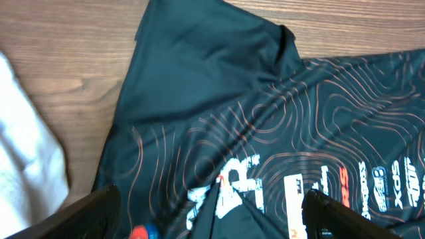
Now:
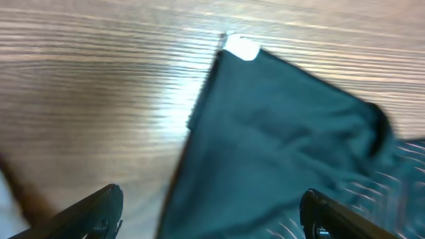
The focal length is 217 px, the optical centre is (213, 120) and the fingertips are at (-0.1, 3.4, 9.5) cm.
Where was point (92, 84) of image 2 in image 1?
[65, 9]
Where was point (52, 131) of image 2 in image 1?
[40, 39]
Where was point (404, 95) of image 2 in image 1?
[312, 23]
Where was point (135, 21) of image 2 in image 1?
out of view
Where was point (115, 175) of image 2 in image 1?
[84, 73]
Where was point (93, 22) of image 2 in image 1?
out of view
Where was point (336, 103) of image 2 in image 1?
[248, 23]
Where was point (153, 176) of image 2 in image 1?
[112, 74]
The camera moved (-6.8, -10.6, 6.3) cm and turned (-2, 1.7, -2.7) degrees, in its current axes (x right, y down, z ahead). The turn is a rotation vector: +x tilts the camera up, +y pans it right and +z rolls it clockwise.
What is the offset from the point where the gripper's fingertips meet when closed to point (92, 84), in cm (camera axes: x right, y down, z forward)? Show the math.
Same point in image 1: (65, 9)
Lens distortion: small
Without the rotation = (65, 9) rotated by (2, -1.7, 2.7) degrees = (58, -11)
Parallax in y = -11 − 84 = -95 px
Pixels from centre = -11 − 120 = -131 px
Depth = (focal length × move down − pixels from centre × move ahead) / parallax = (217 × (-10.6) − (-131) × 6.3) / (-95) = (-2300.2 − (-825.3)) / (-95) = -1474.9 / (-95) = 15.5 cm
Right of the camera = (x − centre x) × depth / focal length = (92 − 213) × 15.5 / 217 = -8.6 cm
Down from the camera = (y − centre y) × depth / focal length = (84 − 120) × 15.5 / 217 = -2.6 cm
Offset = (right, down, depth) − fingertips = (-8.6, -2.6, 15.5) − (-0.1, 3.4, 9.5) = (-8.5, -6.0, 6.0) cm
Between the fingers? no
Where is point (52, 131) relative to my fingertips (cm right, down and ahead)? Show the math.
Same point in image 1: (40, 39)
Lens distortion: small
Without the rotation = (40, 39) rotated by (2, -1.7, 2.7) degrees = (31, 20)
Parallax in y = 20 − 131 = -111 px
Pixels from centre = 20 − 120 = -100 px
Depth = (focal length × move down − pixels from centre × move ahead) / parallax = (217 × (-10.6) − (-100) × 6.3) / (-111) = (-2300.2 − (-630)) / (-111) = -1670.2 / (-111) = 15.0 cm
Right of the camera ≈ -11.3 cm
Down from the camera ≈ 0.8 cm
Offset = (right, down, depth) − fingertips = (-11.3, 0.8, 15.0) − (-0.1, 3.4, 9.5) = (-11.2, -2.6, 5.5) cm
Between the fingers? no
